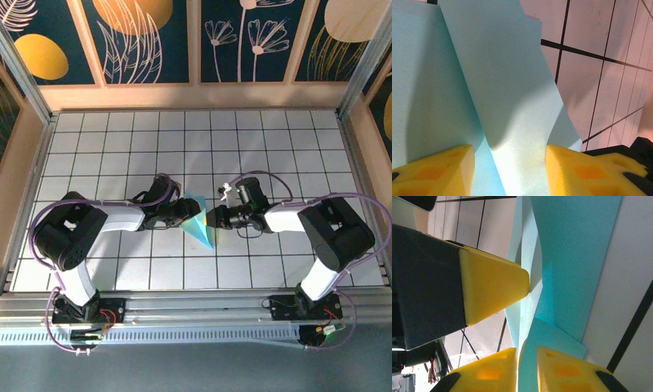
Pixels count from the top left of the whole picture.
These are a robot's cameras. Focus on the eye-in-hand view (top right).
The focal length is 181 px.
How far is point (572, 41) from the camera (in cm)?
14.8
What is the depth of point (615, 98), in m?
0.28
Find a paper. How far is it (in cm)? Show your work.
Position in the image: (498, 68)
Edges: (472, 97), (550, 70)
Size in the image = √((550 − 472)² + (97 − 70)²) = 83 px
True size ≈ 3.7 cm
Depth = focal length × true size ÷ size in the image = 181 × 3.7 ÷ 83 = 8.1 cm
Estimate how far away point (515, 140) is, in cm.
8.4
